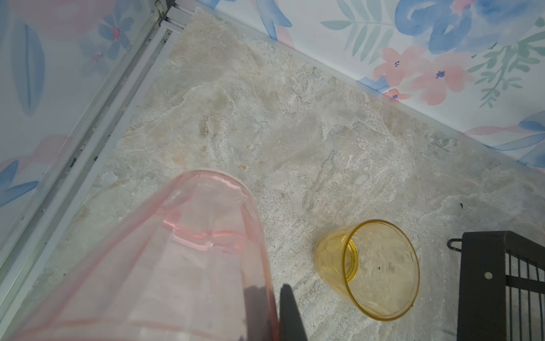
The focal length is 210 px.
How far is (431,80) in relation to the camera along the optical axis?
1.155 feet

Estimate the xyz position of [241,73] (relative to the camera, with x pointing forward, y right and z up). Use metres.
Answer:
(0.324, -0.046, 0.136)

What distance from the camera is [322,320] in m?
0.26

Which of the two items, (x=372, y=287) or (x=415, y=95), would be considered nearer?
(x=372, y=287)

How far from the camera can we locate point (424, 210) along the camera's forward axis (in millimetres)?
340

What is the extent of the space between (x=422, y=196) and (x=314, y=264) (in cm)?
21.1

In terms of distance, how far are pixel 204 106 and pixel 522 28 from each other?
0.40 metres

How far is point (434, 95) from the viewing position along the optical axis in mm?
374

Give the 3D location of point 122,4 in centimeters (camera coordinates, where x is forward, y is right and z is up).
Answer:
(30.2, -21.0, 21.7)

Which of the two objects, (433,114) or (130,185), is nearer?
(130,185)

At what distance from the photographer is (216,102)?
30.2 centimetres

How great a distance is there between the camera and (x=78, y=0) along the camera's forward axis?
0.797ft

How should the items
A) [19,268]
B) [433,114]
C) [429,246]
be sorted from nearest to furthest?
[19,268], [429,246], [433,114]

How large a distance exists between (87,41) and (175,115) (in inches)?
5.31

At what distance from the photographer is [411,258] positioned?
0.697 feet

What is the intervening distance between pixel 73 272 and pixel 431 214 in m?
0.47

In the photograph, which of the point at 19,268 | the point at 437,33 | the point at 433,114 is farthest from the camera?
the point at 433,114

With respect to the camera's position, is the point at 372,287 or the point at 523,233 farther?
the point at 523,233

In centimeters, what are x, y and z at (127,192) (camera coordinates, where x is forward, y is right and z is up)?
(24.9, -16.9, -2.4)

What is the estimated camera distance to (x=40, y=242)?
230 millimetres

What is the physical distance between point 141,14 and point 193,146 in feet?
0.77

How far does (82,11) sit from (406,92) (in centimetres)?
47.9

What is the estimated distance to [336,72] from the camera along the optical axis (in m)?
0.37
